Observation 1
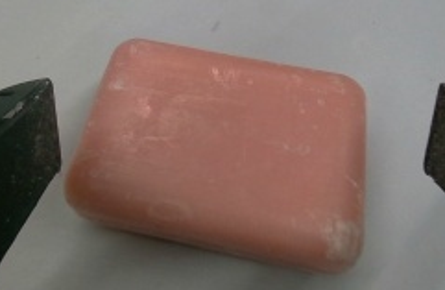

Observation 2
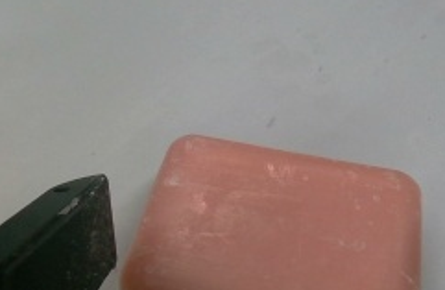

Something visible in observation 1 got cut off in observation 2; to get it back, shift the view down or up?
down
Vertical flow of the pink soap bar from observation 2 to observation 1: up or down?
up
